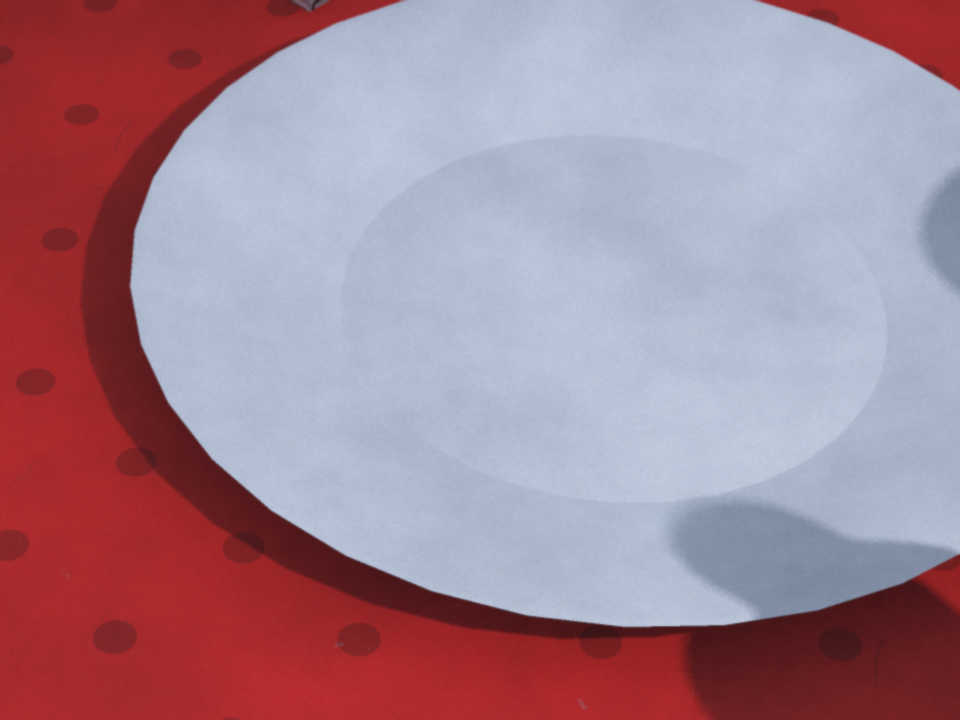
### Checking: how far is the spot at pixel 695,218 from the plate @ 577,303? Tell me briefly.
roughly 47 mm

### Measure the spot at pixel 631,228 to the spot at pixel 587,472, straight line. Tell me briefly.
Just about 89 mm.

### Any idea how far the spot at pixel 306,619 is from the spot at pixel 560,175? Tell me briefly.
163 mm

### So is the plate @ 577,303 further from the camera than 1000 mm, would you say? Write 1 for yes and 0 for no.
0

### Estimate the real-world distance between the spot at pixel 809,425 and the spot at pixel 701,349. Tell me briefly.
Looks like 35 mm.

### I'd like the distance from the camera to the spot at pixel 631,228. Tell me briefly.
It's roughly 604 mm from the lens.

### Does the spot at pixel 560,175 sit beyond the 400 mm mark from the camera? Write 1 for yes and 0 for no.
1

